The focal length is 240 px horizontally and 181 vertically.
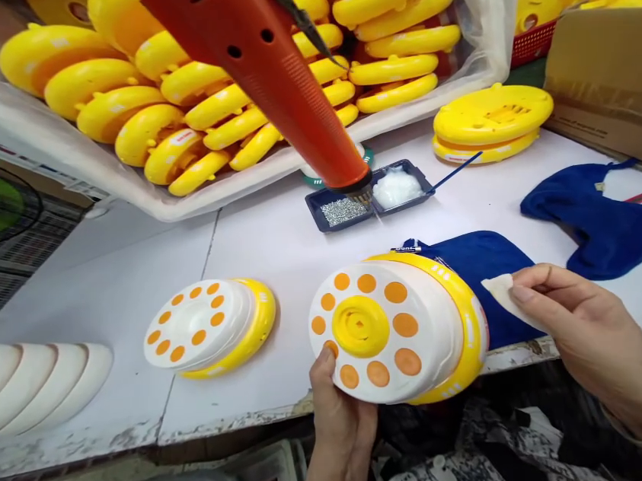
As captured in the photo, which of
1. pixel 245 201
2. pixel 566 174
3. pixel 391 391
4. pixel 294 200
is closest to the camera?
pixel 391 391

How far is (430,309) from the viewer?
0.581 feet

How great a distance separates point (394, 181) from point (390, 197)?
0.146 feet

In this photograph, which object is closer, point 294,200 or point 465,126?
point 465,126

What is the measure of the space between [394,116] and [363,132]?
7.3 cm

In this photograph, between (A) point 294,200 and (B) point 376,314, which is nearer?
(B) point 376,314

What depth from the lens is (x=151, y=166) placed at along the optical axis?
548 mm

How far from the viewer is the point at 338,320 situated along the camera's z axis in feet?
0.785

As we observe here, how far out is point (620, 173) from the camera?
0.874ft

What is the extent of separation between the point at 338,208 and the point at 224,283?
0.259 m

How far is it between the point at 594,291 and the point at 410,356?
147 mm

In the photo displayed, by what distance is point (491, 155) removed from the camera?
0.361 m

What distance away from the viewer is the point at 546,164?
0.333 m

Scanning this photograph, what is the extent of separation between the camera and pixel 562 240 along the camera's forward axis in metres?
0.262

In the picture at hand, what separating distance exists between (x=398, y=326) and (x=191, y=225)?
2.481 ft

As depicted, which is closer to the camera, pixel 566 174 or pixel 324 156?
pixel 324 156

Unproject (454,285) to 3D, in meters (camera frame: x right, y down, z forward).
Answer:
(0.122, 0.055, 0.203)

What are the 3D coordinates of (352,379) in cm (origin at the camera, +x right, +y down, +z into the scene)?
(2.9, 16.0, 21.6)

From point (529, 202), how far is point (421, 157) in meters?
0.311

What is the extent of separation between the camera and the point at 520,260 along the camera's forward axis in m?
0.276

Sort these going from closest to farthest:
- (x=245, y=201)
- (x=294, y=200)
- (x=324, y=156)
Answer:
(x=324, y=156)
(x=294, y=200)
(x=245, y=201)

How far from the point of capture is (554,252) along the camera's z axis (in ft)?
0.853

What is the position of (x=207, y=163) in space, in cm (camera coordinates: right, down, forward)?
(-24.2, -22.4, 57.1)
